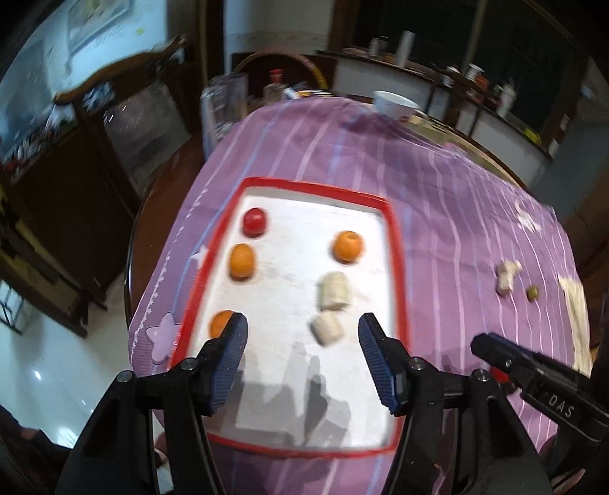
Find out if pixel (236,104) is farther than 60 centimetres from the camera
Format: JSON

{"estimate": false}

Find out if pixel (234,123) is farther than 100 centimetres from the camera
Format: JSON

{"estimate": false}

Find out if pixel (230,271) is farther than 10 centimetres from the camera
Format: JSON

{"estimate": true}

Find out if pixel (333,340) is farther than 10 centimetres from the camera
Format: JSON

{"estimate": true}

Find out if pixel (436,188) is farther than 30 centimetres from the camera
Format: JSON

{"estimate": true}

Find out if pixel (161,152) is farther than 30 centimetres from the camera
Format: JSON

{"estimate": true}

